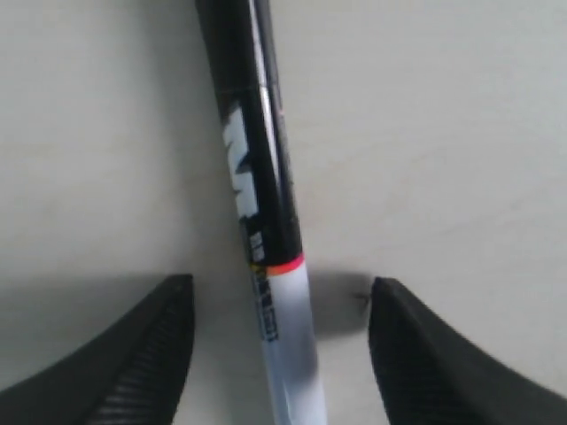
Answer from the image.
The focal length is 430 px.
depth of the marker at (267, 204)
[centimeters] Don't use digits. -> Ten centimetres
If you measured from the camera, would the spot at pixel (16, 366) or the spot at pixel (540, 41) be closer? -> The spot at pixel (540, 41)
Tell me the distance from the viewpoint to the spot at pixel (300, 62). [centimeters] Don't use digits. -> Ten centimetres
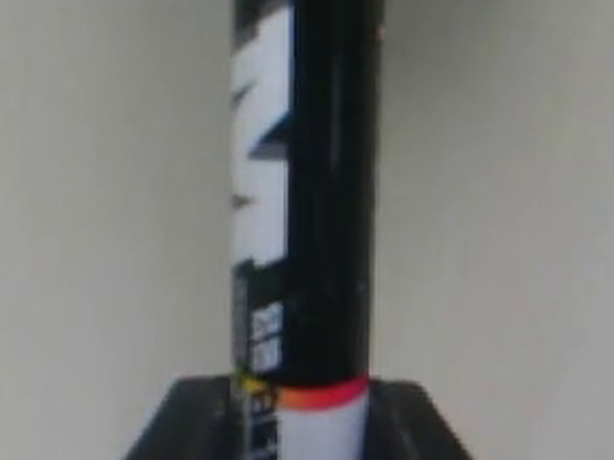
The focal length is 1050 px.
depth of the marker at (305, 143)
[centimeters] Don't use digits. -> Nine centimetres
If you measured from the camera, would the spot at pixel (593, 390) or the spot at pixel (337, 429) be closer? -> The spot at pixel (337, 429)
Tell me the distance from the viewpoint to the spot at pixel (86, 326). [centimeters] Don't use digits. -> Sixteen centimetres
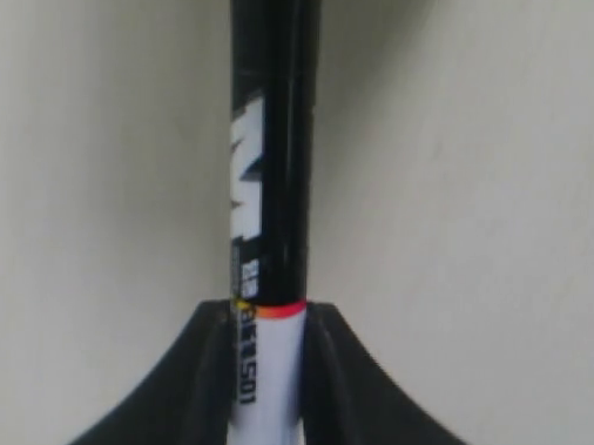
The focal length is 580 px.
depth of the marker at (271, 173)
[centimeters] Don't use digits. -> Nine centimetres
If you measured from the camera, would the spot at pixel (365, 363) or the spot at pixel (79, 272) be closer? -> The spot at pixel (365, 363)
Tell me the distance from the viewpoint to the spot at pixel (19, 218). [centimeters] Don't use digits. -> Fourteen centimetres
